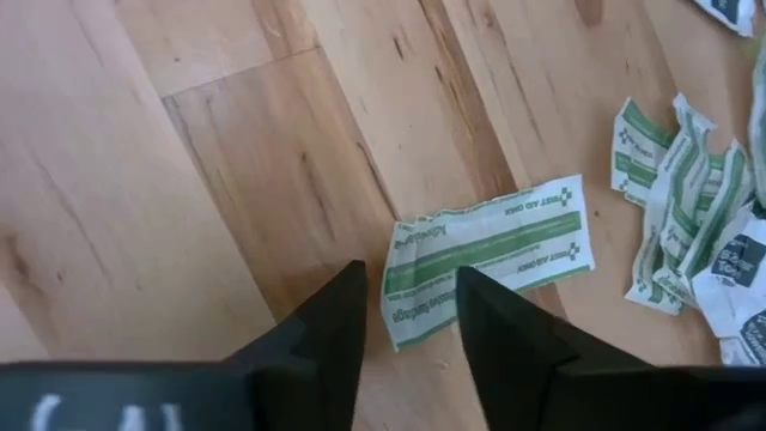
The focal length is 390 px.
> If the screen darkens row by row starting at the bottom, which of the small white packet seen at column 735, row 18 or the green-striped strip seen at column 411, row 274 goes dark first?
The green-striped strip
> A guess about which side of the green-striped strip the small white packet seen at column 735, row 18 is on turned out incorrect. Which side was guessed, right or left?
Left
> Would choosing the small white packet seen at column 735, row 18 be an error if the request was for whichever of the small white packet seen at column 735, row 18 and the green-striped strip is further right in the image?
No
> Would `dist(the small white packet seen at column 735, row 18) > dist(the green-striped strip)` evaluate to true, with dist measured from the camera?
Yes
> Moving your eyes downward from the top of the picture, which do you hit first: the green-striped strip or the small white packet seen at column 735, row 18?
The small white packet
